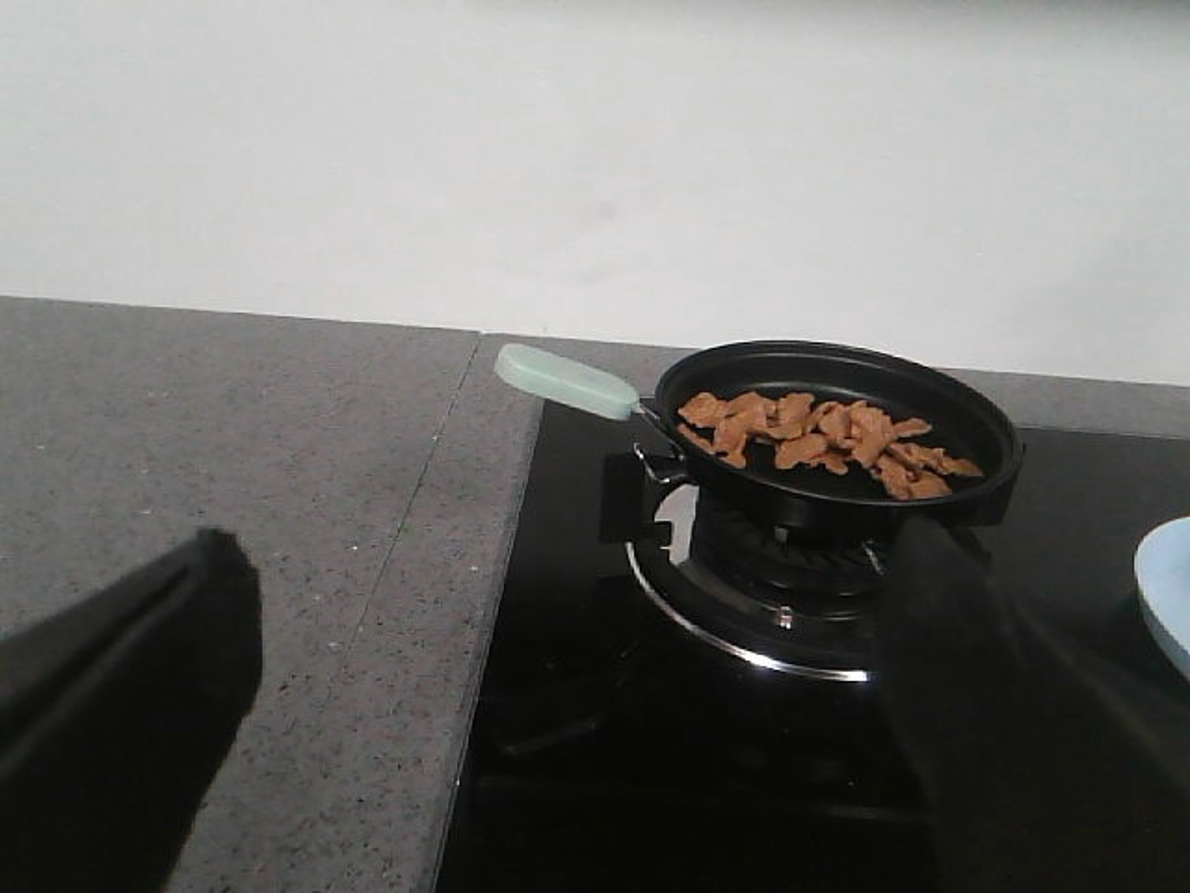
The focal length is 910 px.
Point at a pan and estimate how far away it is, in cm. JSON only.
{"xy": [828, 506], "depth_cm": 36.1}
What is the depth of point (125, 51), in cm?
62.3
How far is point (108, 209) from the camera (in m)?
0.68
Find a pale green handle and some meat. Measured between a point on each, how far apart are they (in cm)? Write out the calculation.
Pale green handle: at (543, 373), depth ≈ 38.7 cm
Meat: at (828, 436), depth ≈ 43.8 cm
Difference in the image plane ≈ 13.7 cm
Depth difference = 43.8 - 38.7 = 5.1 cm
Distance = √(difference in the image plane² + depth difference²) = √(13.7² + 5.1²) = 14.6 cm
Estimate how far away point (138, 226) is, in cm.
68.4
